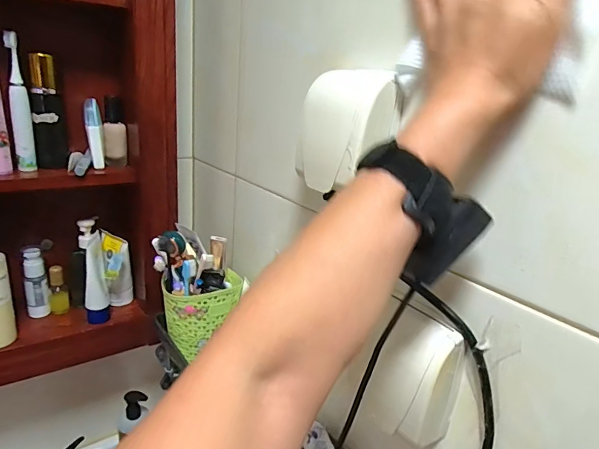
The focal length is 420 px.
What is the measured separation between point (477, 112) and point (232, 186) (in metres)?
0.462

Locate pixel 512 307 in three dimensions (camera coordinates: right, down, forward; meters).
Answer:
(0.167, 0.066, 0.340)

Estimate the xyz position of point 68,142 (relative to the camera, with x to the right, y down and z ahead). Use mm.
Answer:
(-366, -130, 638)

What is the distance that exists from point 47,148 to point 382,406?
0.576 m

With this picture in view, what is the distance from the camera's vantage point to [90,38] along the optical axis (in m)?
0.589

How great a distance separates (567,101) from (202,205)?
0.639 m

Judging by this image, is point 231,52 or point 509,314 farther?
point 231,52

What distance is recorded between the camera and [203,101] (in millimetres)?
738

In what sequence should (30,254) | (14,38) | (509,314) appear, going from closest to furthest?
(509,314) < (14,38) < (30,254)

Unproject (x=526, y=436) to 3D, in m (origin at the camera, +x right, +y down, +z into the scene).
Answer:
(0.181, 0.170, 0.347)

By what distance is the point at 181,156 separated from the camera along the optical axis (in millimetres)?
767

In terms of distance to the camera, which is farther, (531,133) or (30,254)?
(30,254)

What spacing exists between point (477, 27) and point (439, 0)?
5.6 centimetres

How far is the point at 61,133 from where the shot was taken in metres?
0.617

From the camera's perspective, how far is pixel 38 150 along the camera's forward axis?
1.939 ft

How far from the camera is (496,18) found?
0.283 metres

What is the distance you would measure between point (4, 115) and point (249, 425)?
1.848 feet

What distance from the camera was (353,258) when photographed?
251mm

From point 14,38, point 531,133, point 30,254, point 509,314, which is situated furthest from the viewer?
point 30,254

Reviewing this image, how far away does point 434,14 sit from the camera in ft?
1.090

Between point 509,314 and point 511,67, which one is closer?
point 511,67

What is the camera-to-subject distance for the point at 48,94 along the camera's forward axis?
582 millimetres

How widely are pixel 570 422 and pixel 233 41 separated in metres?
0.593
